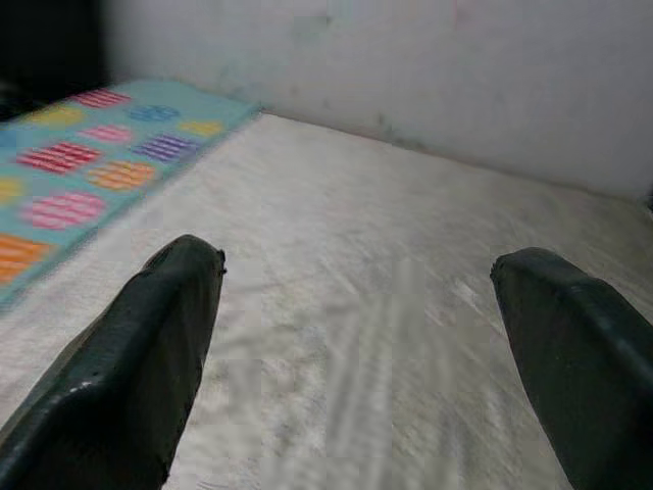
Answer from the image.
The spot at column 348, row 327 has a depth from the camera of 24.2 inches.
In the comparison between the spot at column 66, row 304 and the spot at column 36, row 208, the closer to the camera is the spot at column 66, row 304.
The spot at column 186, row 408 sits 3.2 inches from the camera.
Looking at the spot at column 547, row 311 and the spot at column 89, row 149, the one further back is the spot at column 89, row 149.
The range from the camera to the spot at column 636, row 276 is 34.0 inches.
